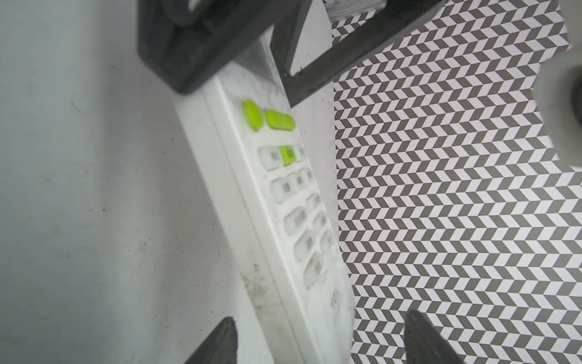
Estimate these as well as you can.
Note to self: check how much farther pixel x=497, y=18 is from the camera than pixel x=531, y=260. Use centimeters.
Approximately 7.6 cm.
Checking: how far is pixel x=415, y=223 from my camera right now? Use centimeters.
Approximately 53.6 cm.
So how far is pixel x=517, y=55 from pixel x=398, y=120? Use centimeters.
Approximately 25.9 cm.
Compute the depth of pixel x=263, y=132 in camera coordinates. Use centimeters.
Approximately 7.6 cm.
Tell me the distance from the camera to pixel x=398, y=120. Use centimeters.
Approximately 57.8 cm.
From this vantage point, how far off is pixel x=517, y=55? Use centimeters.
Approximately 48.8 cm.
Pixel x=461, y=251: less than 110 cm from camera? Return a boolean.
True
